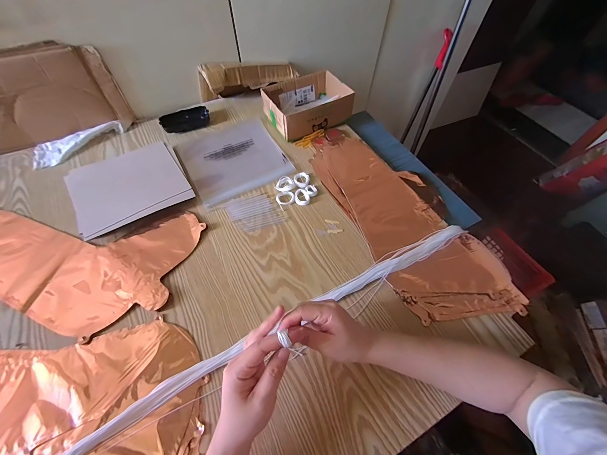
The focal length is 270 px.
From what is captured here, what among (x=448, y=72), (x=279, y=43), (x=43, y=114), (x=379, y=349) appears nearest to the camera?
(x=379, y=349)

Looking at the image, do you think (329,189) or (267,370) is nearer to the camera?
(267,370)

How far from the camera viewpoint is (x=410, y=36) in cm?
108.9

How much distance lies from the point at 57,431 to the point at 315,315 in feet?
1.162

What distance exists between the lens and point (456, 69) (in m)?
1.207

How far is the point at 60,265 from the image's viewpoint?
17.48 inches

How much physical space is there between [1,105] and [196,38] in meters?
0.410

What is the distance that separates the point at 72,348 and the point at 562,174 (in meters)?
2.248

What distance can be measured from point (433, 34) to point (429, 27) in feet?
0.101

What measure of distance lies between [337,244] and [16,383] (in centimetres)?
48.9

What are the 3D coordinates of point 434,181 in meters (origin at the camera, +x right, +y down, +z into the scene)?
(0.288, -0.100, 0.582)

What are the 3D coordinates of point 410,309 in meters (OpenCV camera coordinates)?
(0.168, 0.129, 0.418)

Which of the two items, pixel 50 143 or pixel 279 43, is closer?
pixel 50 143

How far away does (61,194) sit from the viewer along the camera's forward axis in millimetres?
526

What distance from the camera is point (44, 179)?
547 mm

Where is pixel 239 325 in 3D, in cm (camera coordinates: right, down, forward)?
(-9.6, 14.9, 40.2)

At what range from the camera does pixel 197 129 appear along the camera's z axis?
0.640 m

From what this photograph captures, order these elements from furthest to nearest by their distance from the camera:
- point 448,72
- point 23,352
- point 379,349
point 448,72, point 23,352, point 379,349

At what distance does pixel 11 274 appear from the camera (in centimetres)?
43.0

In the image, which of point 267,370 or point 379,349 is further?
point 379,349

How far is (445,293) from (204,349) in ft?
1.260

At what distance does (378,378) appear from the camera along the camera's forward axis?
368 millimetres

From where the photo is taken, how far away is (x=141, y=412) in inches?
13.22
